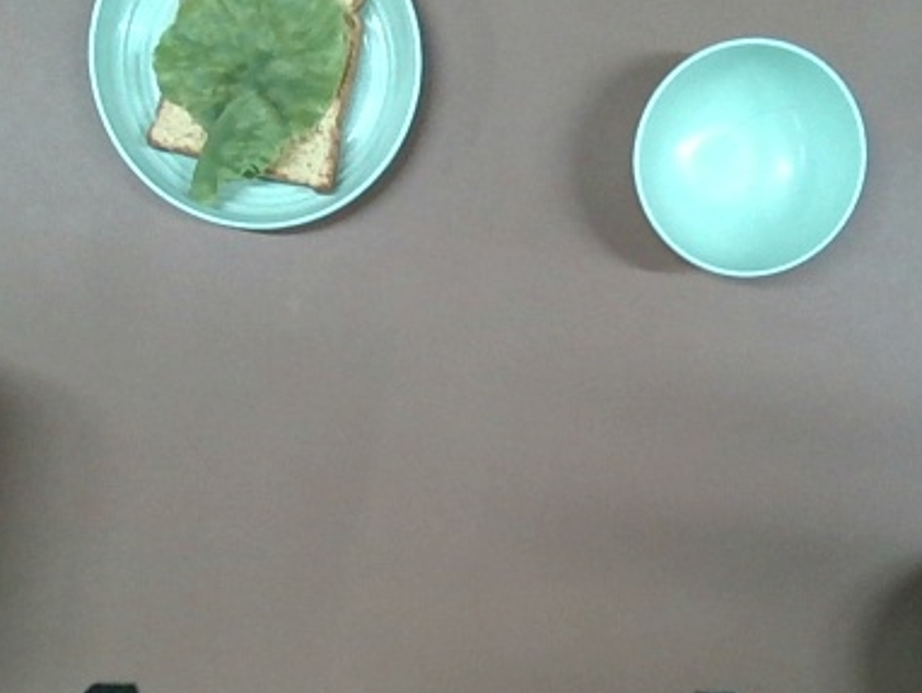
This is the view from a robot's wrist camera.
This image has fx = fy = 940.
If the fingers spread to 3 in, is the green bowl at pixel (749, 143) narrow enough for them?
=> No
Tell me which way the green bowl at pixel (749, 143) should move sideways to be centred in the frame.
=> Left
